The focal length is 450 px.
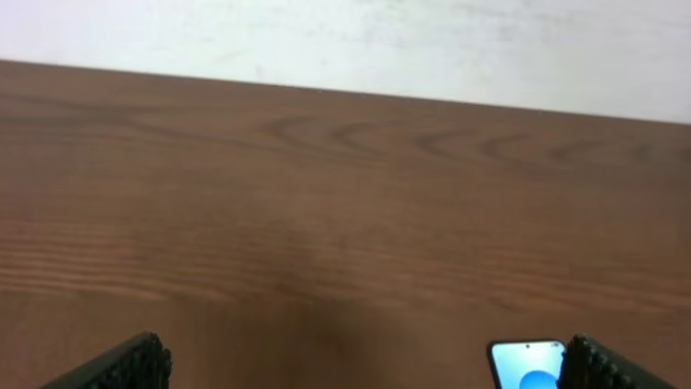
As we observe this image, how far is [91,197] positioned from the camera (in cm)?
47.4

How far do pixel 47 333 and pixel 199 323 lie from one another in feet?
0.39

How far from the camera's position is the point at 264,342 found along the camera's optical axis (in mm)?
385

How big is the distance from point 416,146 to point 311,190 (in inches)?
6.49

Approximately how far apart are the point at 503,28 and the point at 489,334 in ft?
1.33

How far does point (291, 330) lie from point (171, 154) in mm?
265

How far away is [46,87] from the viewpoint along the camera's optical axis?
589 mm

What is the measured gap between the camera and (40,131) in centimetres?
53.3

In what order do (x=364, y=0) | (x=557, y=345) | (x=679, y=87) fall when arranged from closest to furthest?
(x=557, y=345), (x=364, y=0), (x=679, y=87)

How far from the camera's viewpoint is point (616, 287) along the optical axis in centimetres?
46.3

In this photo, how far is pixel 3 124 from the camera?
0.53 m

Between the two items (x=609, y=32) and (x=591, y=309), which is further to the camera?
(x=609, y=32)

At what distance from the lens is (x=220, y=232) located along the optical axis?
460 millimetres

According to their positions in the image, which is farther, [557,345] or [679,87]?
[679,87]

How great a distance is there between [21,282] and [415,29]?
516 mm

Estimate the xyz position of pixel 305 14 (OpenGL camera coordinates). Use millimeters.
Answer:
(-51, 230, -577)

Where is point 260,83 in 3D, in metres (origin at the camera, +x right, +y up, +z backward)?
(-0.121, 0.159, -0.647)

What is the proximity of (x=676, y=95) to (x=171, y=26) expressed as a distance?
75.0cm

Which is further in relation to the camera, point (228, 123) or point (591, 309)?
point (228, 123)

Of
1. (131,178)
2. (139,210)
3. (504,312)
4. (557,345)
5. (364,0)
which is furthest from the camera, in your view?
(364,0)

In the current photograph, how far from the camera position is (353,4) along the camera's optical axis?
56.9cm

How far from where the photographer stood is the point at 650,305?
450 millimetres

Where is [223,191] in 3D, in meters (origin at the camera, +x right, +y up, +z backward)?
(-0.134, 0.003, -0.499)
